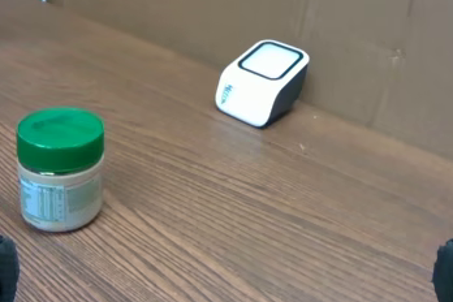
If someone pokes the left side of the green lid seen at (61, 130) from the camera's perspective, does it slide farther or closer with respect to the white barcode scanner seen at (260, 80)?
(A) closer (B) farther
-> A
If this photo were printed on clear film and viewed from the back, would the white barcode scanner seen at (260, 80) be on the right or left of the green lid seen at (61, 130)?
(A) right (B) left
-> B
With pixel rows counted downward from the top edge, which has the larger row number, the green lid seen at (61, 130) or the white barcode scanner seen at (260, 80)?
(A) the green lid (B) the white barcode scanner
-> A
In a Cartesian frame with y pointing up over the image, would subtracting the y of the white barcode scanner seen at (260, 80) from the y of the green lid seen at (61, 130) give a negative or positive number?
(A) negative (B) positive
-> A
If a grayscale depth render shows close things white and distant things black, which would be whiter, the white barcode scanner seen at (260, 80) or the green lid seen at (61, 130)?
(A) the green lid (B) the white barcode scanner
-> A
